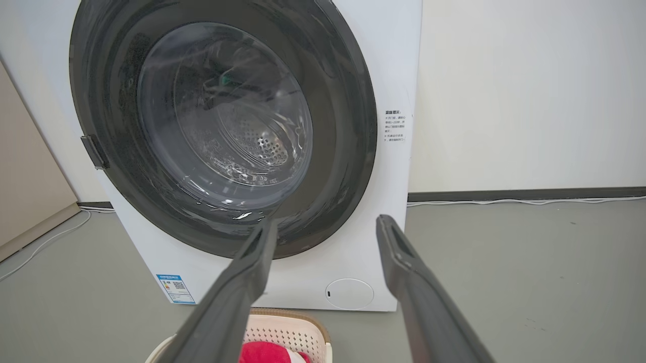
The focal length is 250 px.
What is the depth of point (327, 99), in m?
0.348
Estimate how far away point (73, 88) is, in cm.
37.6
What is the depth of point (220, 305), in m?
0.065
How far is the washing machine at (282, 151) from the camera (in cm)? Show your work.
True size ≈ 55.8 cm
Opposite edges: (85, 146), (409, 155)
Size in pixels = sqrt((409 - 85)^2 + (155 - 146)^2) = 324 px
Distance from the camera = focal length * true size / size in pixels = 250 * 55.8 / 324 = 43.1 cm
